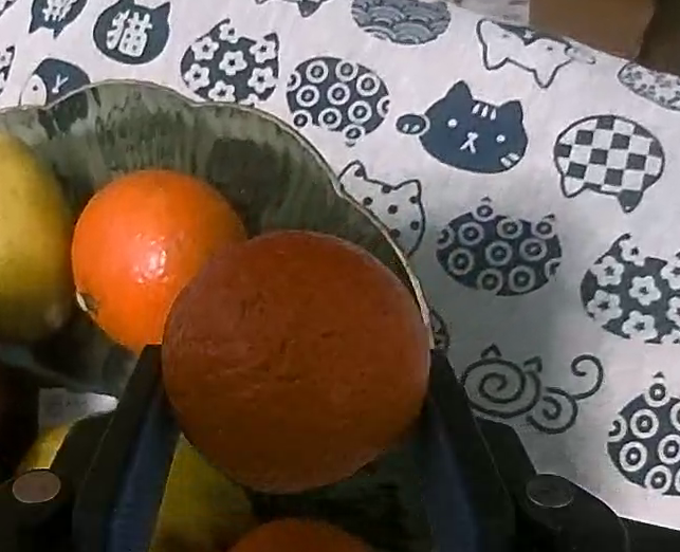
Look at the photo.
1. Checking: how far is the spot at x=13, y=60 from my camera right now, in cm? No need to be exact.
Looking through the camera, the spot at x=13, y=60 is about 28 centimeters away.
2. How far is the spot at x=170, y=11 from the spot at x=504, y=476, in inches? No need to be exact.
The segment joining the spot at x=170, y=11 and the spot at x=504, y=476 has a length of 10 inches.
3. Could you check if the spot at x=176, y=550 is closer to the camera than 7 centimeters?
No.
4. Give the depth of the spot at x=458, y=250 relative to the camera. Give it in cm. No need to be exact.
The z-distance from the camera to the spot at x=458, y=250 is 22 centimeters.
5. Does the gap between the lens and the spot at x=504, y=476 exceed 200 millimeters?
No.
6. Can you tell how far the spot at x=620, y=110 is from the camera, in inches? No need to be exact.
The distance from the camera to the spot at x=620, y=110 is 9 inches.
